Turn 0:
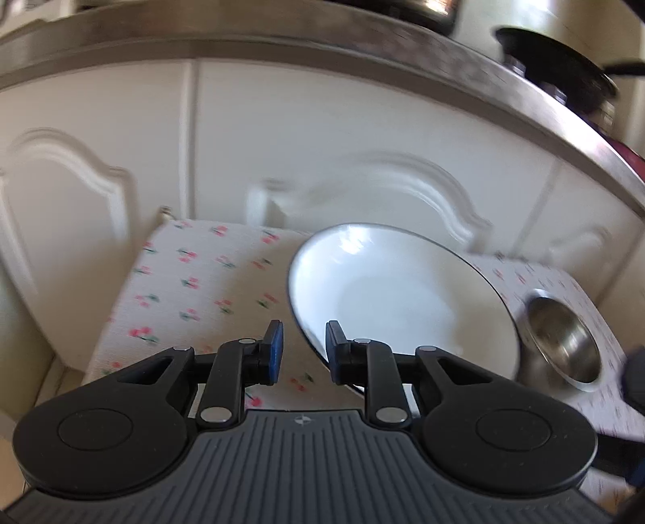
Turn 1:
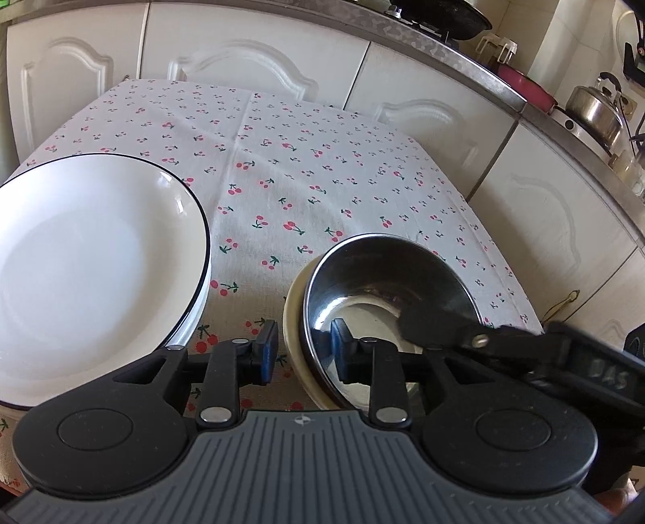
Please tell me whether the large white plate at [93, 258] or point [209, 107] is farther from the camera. Point [209, 107] is further.
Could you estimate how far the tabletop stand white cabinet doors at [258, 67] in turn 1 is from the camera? Maybe 17.0 in.
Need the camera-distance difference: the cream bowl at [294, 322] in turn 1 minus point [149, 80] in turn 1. Depth difference is -10.6 in.
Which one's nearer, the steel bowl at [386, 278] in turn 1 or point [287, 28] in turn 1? The steel bowl at [386, 278] in turn 1, I think.
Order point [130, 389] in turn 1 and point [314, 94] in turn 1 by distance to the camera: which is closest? Point [130, 389] in turn 1 is closer.
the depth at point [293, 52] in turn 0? 7.3 in, roughly.
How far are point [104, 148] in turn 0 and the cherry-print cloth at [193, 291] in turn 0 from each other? ~6.8 in
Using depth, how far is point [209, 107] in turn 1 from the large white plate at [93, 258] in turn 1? Just about 11.4 in.
